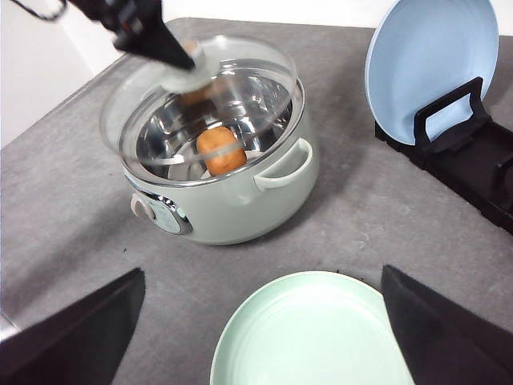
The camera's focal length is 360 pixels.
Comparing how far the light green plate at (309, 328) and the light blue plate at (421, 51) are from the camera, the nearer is the light green plate.
